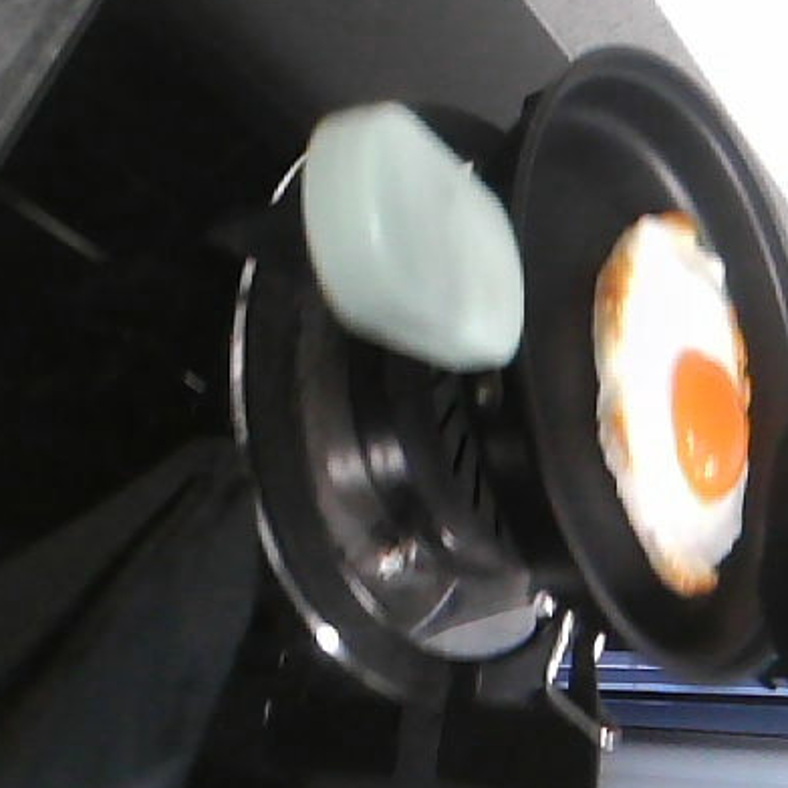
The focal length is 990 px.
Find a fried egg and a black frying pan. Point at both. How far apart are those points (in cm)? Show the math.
Fried egg: pixel (668, 337), depth ≈ 28.9 cm
Black frying pan: pixel (623, 140), depth ≈ 30.4 cm
Difference across the image ≈ 6.1 cm
Depth difference = 30.4 - 28.9 = 1.5 cm
Distance = √(difference across the image² + depth difference²) = √(6.1² + 1.5²) = 6.3 cm
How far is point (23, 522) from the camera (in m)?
0.202
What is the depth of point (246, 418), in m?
0.243
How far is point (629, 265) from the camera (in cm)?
28.5
